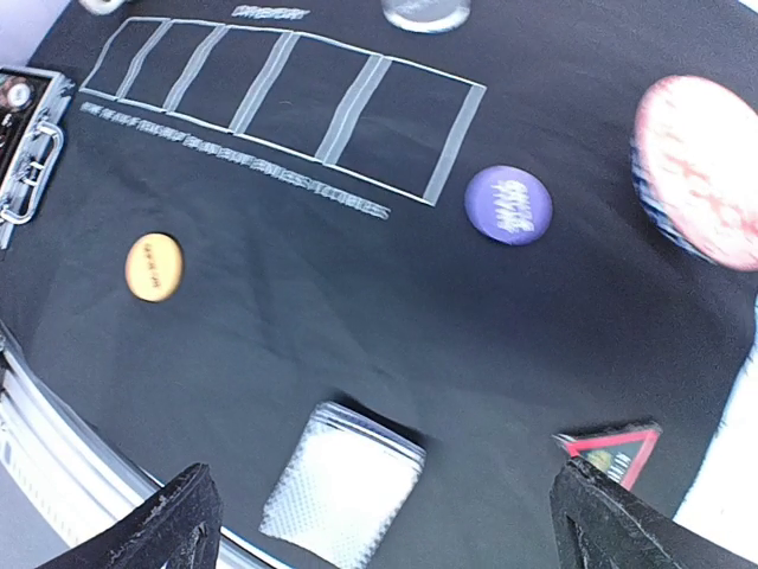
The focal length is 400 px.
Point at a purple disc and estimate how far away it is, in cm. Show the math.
Pixel: (509, 206)
Edges: (466, 191), (550, 219)
Apparent size = √((550 − 466)² + (219 − 191)²) = 89 px
Actual size ≈ 5.4 cm
Distance from the camera = focal length × actual size / apparent size = 400 × 5.4 / 89 = 24.3 cm
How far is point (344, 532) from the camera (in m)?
0.20
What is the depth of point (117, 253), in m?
0.27
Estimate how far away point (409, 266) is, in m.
0.24
